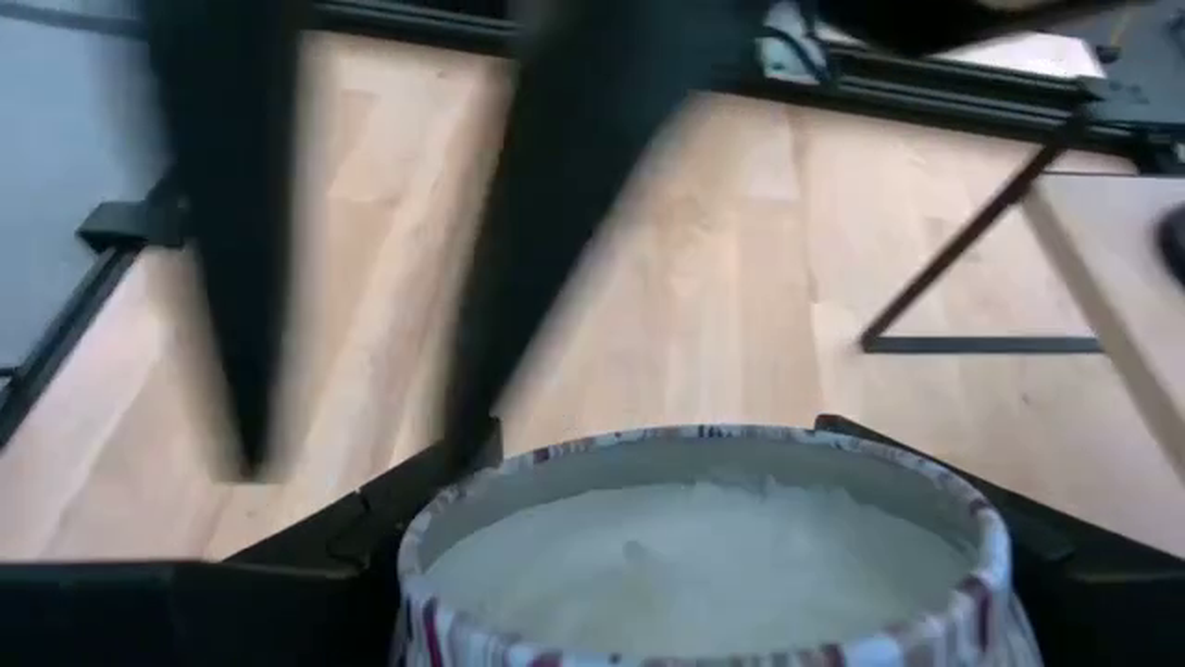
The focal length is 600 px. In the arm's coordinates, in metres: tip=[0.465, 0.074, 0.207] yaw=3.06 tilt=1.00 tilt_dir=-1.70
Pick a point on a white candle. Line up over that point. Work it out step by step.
White candle: at (704, 547)
Where the gripper would land: (587, 641)
Offset right in the image ≈ 0.002 m
Offset up in the image ≈ -0.026 m (measured parallel to the ground, though from here the point appears above the landing spot)
Image right, in the arm's axes = (cos(yaw), sin(yaw)) = (cos(3.06), sin(3.06)) = (-0.997, 0.082)
Image up, in the arm's axes = (-sin(yaw), cos(yaw)) = (-0.082, -0.997)
Move = offset right * image right + offset up * image up = 0.002 * (-0.997, 0.082) + (-0.026) * (-0.082, -0.997) = (0.000, 0.026) m
Goal = tip + move = (0.465, 0.074) + (0.000, 0.026) = (0.465, 0.100) m
Distance to move = sqrt(0.000^2 + 0.026^2) = 0.026 m
Lined up already (within 0.02 m)? 0.026 >= 0.02, so no
